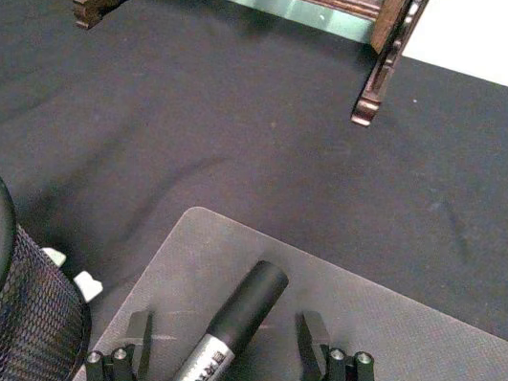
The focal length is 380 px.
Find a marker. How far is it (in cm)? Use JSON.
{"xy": [232, 327], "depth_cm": 17.2}
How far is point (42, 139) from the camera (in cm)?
25.8
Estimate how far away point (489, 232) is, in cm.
21.7
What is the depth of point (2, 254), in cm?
10.3
